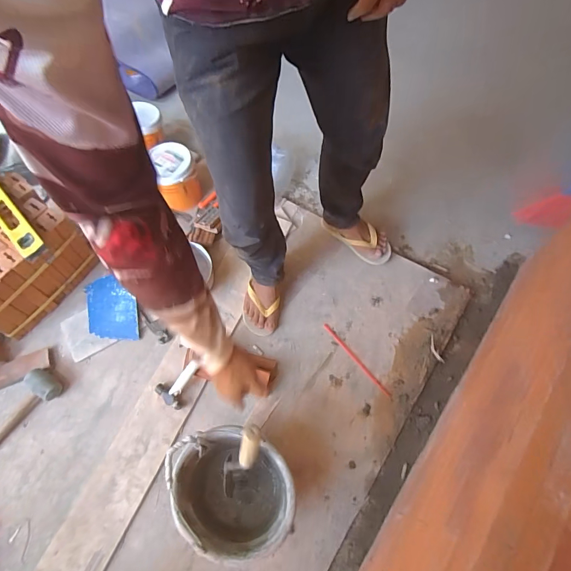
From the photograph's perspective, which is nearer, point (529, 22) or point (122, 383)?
point (122, 383)

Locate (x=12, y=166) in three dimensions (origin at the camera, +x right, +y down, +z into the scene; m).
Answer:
(-0.968, -0.420, 1.219)

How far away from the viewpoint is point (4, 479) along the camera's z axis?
852 millimetres

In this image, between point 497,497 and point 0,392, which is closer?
point 497,497

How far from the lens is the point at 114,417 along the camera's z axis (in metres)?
0.925

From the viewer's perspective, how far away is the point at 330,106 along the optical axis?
73.9cm

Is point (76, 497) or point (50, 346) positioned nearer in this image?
point (76, 497)

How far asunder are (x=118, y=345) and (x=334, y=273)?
69.2 cm

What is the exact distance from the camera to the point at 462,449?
68.7cm

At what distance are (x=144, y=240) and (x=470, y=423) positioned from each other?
0.723 meters

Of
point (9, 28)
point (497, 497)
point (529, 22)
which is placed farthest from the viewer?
point (529, 22)

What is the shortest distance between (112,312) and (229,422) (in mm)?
482

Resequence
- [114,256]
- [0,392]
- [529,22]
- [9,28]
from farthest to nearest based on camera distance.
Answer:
[529,22]
[0,392]
[114,256]
[9,28]

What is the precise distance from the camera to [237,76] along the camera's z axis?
1.696ft

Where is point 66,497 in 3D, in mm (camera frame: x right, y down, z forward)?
(-549, 534, 836)

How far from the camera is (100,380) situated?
0.966 meters

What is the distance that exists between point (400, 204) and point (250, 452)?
96.2 cm

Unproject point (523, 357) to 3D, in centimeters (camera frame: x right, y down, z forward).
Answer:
(45.6, 14.2, 71.1)

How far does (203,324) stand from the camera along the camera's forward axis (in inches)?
17.76

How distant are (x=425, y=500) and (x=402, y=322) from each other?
477mm

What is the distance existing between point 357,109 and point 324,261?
517 millimetres

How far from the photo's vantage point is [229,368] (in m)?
0.490

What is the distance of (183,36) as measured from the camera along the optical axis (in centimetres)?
48.5
